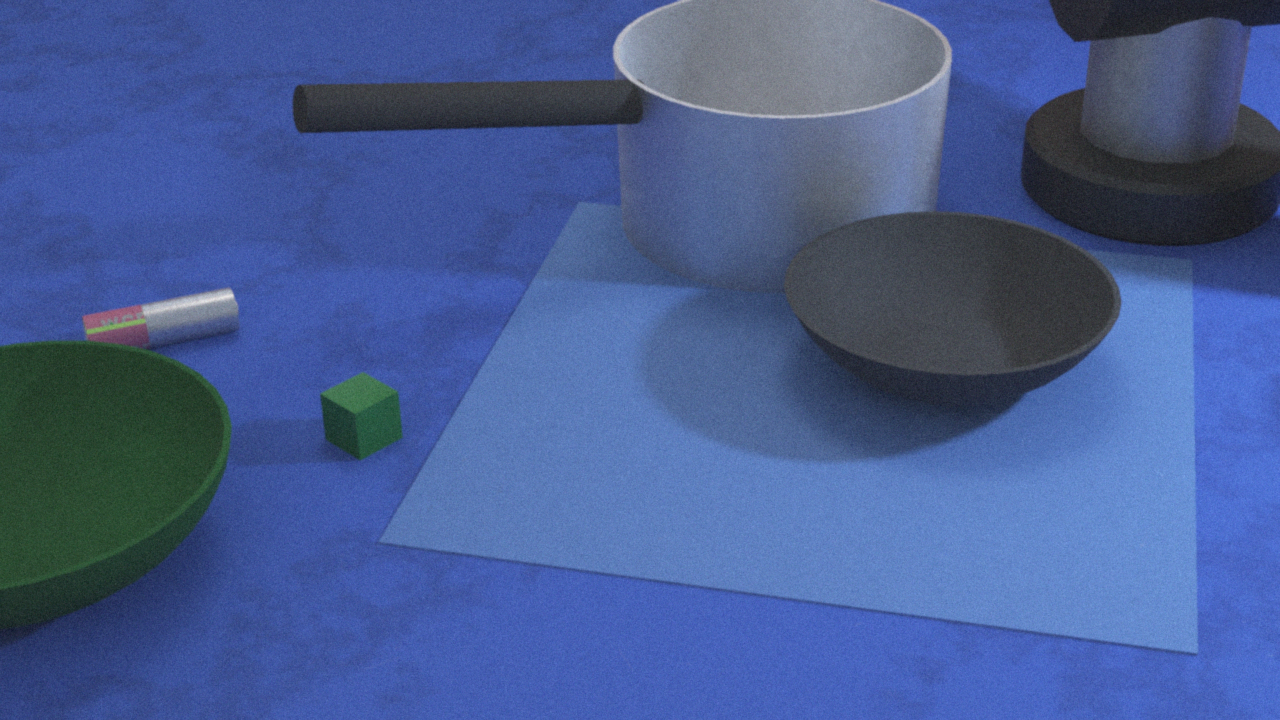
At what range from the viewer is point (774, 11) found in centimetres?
103.4

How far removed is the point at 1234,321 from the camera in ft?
2.986

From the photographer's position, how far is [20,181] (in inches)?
41.81

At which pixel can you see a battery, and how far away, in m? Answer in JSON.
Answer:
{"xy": [166, 320], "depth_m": 0.894}

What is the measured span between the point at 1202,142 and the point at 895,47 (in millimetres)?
166

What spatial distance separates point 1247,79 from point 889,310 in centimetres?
38.1

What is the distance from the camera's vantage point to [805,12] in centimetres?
103.3

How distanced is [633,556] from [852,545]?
0.288ft

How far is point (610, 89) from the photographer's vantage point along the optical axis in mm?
917

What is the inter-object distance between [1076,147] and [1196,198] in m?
0.071

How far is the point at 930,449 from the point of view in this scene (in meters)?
0.820

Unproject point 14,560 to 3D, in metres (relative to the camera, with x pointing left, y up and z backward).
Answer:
(0.249, -0.080, -0.758)

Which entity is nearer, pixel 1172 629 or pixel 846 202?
pixel 1172 629

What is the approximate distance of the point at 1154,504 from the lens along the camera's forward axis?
0.783m

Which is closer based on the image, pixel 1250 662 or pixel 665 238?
pixel 1250 662

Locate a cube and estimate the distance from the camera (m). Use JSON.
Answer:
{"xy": [361, 415], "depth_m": 0.812}

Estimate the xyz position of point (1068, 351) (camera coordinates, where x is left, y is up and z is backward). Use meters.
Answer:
(-0.193, 0.004, -0.857)

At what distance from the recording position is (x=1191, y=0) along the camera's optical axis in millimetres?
922

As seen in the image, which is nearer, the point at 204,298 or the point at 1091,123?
the point at 204,298
